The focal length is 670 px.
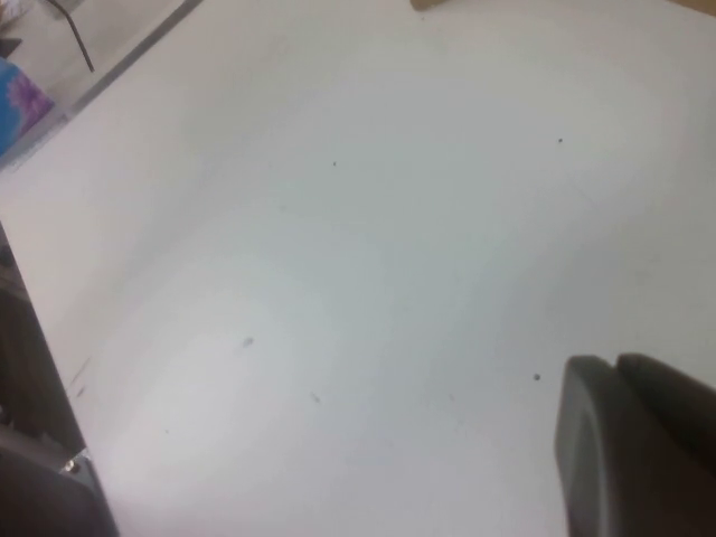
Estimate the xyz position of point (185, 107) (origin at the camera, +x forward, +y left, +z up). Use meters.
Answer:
(0.711, 0.172, 0.176)

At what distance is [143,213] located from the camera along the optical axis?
2.076ft

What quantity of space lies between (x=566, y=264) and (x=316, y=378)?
0.17 meters

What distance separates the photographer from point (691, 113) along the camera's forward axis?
40.6 centimetres

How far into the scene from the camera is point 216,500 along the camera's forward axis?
0.41 meters

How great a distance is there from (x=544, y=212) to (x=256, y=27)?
1.481ft

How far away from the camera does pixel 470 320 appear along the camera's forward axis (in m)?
0.40

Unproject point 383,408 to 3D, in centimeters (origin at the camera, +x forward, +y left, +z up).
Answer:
(39.1, -1.9, -7.7)

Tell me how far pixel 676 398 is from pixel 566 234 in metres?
0.32

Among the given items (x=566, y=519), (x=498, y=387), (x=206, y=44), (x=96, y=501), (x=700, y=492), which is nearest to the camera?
(x=700, y=492)

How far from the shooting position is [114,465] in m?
0.47

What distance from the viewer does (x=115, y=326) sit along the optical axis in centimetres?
55.6

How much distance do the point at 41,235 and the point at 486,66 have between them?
0.47 meters

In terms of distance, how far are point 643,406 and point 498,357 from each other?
28.4 centimetres

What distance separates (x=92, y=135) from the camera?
779 millimetres

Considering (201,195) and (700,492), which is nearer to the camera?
(700,492)

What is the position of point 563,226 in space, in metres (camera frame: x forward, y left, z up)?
(0.403, -0.127, 0.030)

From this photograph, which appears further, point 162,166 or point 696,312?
point 162,166

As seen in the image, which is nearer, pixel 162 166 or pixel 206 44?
pixel 162 166

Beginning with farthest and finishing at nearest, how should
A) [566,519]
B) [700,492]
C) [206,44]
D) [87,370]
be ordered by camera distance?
[206,44] → [87,370] → [566,519] → [700,492]

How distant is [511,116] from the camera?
18.76 inches

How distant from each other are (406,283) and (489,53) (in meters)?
0.21

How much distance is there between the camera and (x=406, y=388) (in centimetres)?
39.0
